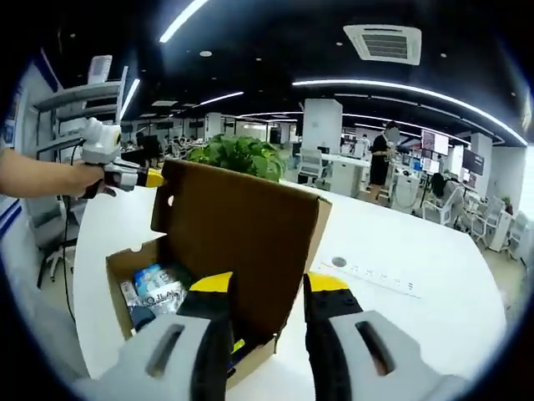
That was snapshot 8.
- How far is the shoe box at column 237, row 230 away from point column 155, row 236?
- Taking depth into account, the shoe box at column 237, row 230 and point column 155, row 236 are 41.8 cm apart.
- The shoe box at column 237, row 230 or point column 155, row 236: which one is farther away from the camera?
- Comparing point column 155, row 236 and the shoe box at column 237, row 230, the more distant object is point column 155, row 236.
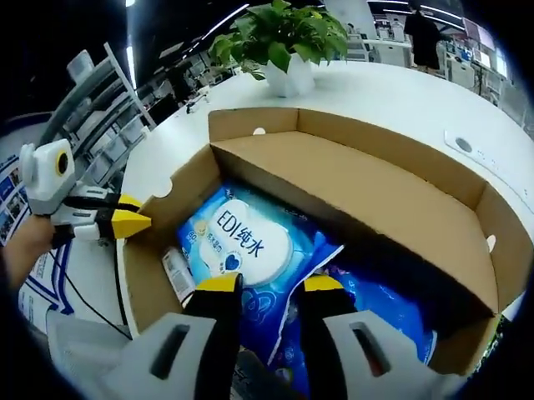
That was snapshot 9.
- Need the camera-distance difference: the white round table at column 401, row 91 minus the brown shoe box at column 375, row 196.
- Seen from the camera, the white round table at column 401, row 91 lies further off than the brown shoe box at column 375, row 196 by about 20.4 cm.
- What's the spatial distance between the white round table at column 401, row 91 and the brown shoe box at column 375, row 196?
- The estimated distance from the brown shoe box at column 375, row 196 to the white round table at column 401, row 91 is 44.7 cm.
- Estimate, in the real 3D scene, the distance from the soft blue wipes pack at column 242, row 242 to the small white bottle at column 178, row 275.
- In the real scene, the soft blue wipes pack at column 242, row 242 and the small white bottle at column 178, row 275 are separated by 9.2 cm, point to point.
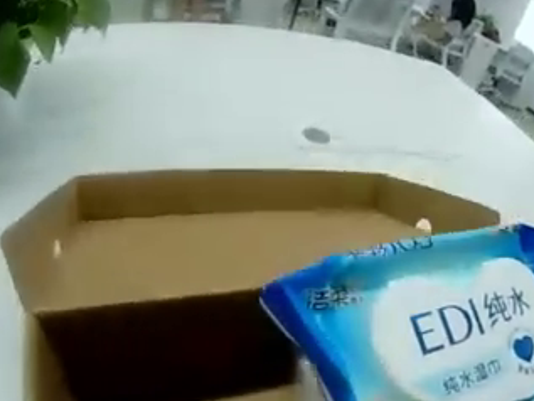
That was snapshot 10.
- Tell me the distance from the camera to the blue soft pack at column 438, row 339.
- The range from the camera to the blue soft pack at column 438, row 339 is 12.1 cm.
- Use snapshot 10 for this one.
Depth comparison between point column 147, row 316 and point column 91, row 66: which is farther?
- Checking point column 147, row 316 against point column 91, row 66, the farther from the camera turns out to be point column 91, row 66.
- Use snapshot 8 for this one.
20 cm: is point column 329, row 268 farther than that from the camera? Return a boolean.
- True
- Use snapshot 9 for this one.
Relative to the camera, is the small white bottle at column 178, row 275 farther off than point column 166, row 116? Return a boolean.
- False
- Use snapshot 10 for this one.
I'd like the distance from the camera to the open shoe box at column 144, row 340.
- In camera coordinates, the open shoe box at column 144, row 340 has a depth of 17.5 cm.
